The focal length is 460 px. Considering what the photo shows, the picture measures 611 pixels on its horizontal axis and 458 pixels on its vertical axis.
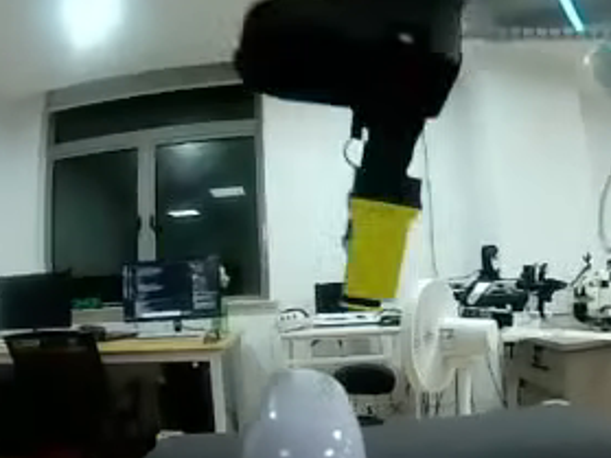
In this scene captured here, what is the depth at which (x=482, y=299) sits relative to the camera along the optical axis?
1732 millimetres

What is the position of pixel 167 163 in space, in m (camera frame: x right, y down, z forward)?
(-0.954, -0.480, 3.115)

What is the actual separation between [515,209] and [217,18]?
2.127 meters

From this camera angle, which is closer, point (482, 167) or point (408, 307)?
point (408, 307)

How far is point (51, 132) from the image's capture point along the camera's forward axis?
3131 mm

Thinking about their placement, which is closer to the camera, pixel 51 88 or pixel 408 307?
pixel 408 307

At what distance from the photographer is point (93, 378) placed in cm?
163.0

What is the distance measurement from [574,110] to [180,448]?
322.9 centimetres

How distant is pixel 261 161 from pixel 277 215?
0.386 meters

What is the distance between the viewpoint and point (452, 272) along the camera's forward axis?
280.7 centimetres

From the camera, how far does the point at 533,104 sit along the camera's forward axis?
2789 millimetres

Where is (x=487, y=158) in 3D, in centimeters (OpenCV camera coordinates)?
(117.1, -48.7, 282.5)

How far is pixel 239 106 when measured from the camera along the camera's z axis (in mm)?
3121

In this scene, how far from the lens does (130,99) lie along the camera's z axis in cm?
315.2

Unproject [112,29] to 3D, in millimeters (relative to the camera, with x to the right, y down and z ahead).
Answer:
(-1101, -1213, 2367)

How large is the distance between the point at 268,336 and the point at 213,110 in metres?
1.603

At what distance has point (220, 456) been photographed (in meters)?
0.562

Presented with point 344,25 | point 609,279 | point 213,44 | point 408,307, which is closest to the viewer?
point 344,25

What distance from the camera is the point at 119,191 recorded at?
10.163 feet

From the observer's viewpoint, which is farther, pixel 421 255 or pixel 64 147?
pixel 64 147

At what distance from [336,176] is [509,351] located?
62.09 inches

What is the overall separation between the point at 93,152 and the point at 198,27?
126.2 centimetres

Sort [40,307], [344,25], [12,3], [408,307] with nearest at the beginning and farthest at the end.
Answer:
[344,25], [408,307], [12,3], [40,307]
